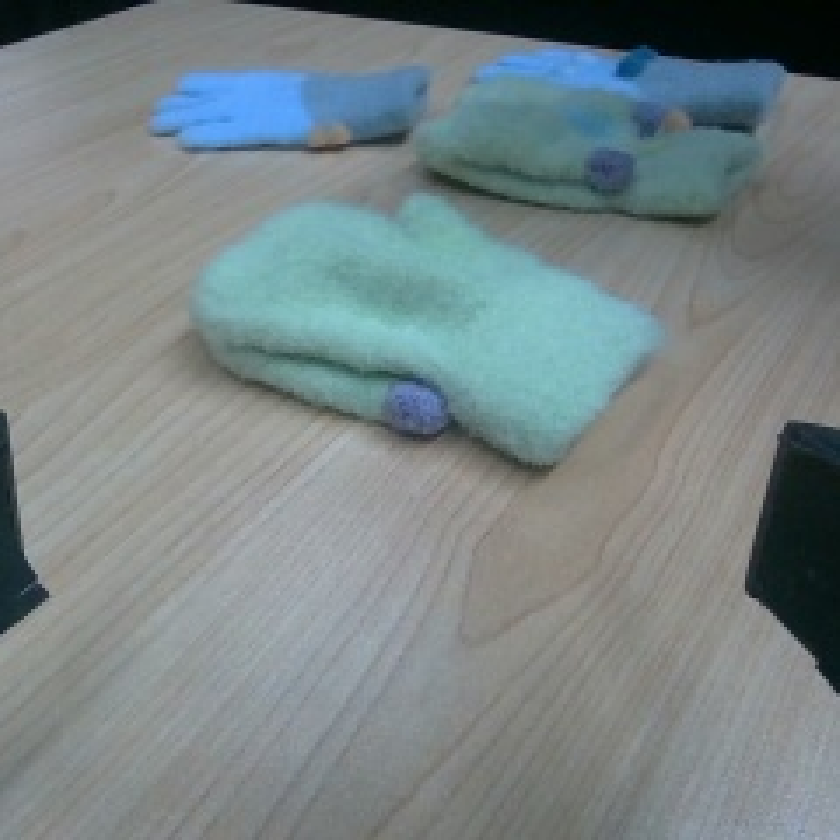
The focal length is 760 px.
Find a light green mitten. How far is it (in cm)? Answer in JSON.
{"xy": [421, 323], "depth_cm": 19.6}
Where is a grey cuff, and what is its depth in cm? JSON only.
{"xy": [369, 103], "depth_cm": 32.7}
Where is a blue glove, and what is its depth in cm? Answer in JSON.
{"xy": [638, 71], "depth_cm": 34.9}
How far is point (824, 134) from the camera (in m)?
0.317
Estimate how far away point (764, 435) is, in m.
0.181
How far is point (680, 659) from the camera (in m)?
0.137
